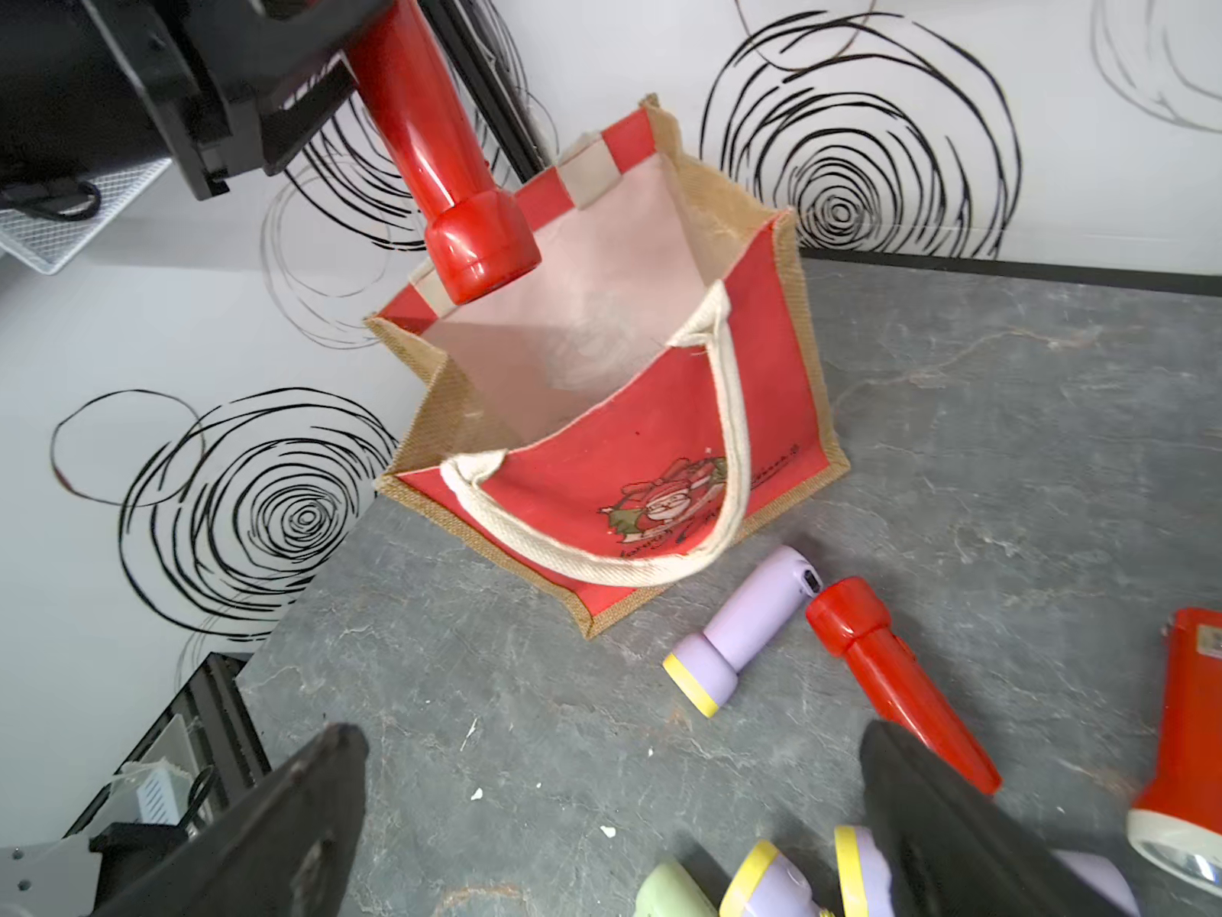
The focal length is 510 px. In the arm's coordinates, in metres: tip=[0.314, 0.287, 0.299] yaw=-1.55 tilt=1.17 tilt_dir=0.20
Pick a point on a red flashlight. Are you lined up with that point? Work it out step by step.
Red flashlight: pixel (847, 616)
Where the gripper would land if it went straight down: (810, 850)
Offset right in the picture ≈ 0.051 m
Offset up in the picture ≈ 0.108 m
Picture right, in the arm's axes = (cos(yaw), sin(yaw)) = (cos(-1.55), sin(-1.55)) = (0.021, -1.000)
Picture up, in the arm's axes = (-sin(yaw), cos(yaw)) = (1.000, 0.021)
Move = offset right × picture right + offset up × picture up = 0.051 × (0.021, -1.000) + 0.108 × (1.000, 0.021) = (0.109, -0.049) m
New position = tip + move = (0.314, 0.287) + (0.109, -0.049) = (0.423, 0.238) m
Length of the move = √(0.109² + (-0.049)²) = 0.120 m
Lined up (within 0.02 m)? 0.120 ≥ 0.02, so no
